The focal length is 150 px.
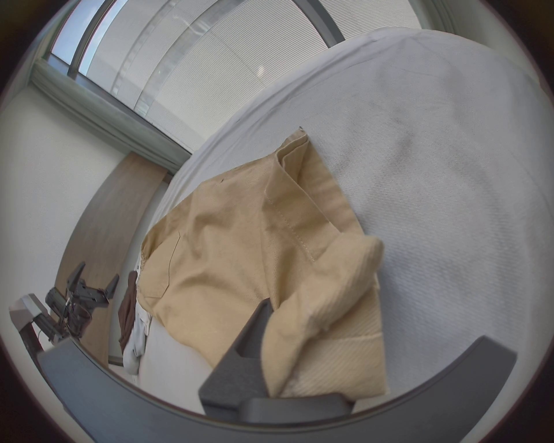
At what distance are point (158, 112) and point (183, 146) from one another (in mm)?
364

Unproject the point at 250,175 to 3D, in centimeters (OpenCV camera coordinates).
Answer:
(-2.9, -5.2, 16.2)

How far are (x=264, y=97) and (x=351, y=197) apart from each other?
23.93 inches

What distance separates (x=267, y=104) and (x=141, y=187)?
113.9 cm

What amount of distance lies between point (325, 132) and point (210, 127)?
3.969 feet

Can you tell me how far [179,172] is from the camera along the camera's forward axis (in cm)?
99.8

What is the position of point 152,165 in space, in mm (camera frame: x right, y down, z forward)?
(-1069, -483, 1005)

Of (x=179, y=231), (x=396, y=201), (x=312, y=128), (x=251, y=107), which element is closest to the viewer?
(x=396, y=201)

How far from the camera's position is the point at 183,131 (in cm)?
98.7

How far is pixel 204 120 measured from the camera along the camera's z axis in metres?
0.951

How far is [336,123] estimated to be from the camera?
0.150 metres

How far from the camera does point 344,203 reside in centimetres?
9.6

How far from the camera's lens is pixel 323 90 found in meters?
0.214

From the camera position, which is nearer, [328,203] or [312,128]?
[328,203]

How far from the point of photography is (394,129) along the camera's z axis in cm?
9.8

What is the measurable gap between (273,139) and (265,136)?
4.1 cm

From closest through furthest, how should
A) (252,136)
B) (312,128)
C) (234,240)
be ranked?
(234,240) < (312,128) < (252,136)

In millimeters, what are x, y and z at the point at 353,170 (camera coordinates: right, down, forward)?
(63, -42, 109)

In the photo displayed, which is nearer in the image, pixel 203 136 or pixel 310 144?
pixel 310 144

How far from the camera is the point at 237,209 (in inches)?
5.83

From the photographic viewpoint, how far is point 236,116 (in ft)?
2.103

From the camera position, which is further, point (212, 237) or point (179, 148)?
point (179, 148)

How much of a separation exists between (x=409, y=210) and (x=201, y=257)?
18.9 cm
